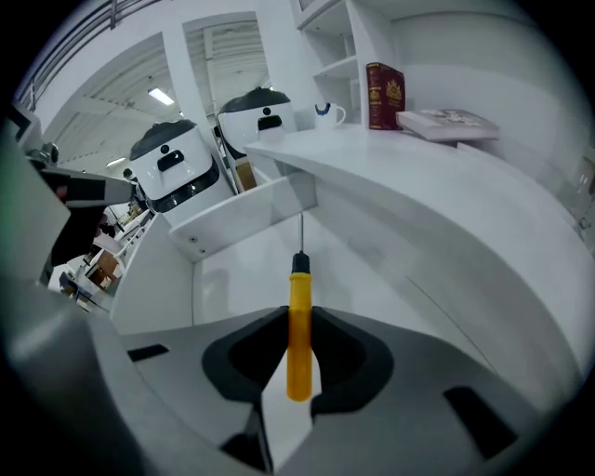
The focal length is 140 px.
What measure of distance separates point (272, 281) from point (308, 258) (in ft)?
0.304

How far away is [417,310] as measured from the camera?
0.131 m

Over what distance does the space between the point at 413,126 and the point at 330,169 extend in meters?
0.367

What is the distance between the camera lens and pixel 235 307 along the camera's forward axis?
0.563 feet

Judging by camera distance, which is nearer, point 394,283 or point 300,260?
point 300,260

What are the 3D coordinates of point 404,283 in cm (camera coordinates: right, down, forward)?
(13.9, 6.2, 15.9)

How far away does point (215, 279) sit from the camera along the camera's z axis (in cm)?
20.7

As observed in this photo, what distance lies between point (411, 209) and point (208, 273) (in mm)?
282

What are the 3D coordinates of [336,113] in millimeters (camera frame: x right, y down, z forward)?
(122, -425, 386)

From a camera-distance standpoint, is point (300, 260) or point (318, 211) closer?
point (300, 260)

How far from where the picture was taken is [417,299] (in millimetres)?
139

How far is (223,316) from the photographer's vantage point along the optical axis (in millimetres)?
163

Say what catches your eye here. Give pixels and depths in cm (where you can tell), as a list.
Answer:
- mug (327, 114): 38.6 cm
- screwdriver (297, 297): 10.8 cm
- upright red book (386, 96)

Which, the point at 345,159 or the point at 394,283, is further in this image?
the point at 394,283

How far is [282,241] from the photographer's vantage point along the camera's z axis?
24.8 centimetres

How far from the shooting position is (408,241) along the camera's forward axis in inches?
5.53

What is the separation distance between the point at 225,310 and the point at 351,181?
8.48 inches

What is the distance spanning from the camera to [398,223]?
5.71 inches
